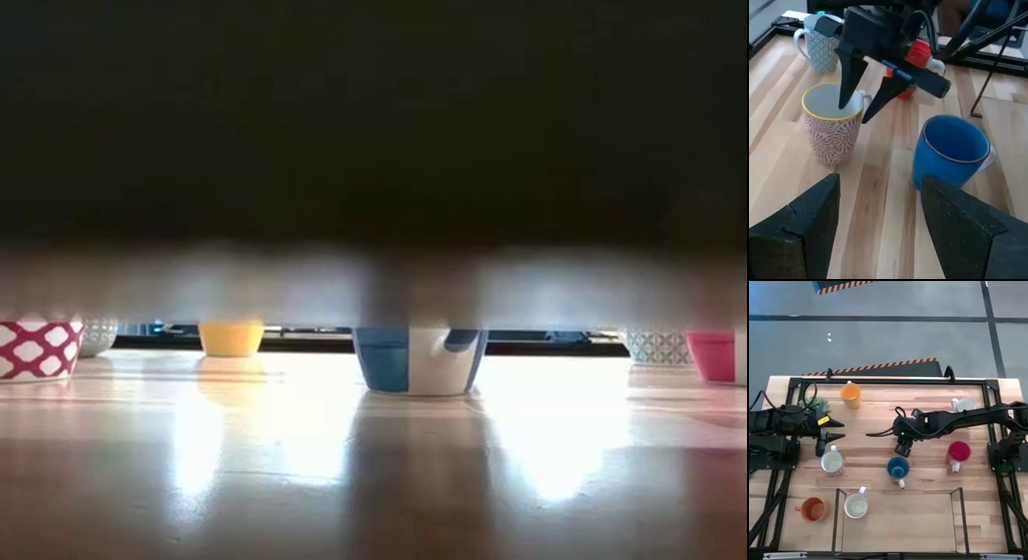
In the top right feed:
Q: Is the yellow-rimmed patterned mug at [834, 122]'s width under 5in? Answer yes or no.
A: Yes
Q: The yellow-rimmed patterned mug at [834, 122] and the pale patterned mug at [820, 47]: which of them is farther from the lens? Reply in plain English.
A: Comparing how far the yellow-rimmed patterned mug at [834, 122] and the pale patterned mug at [820, 47] are from the camera, the farther is the pale patterned mug.
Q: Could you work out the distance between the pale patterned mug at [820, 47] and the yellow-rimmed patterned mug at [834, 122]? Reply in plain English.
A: The segment joining the pale patterned mug at [820, 47] and the yellow-rimmed patterned mug at [834, 122] has a length of 0.281m.
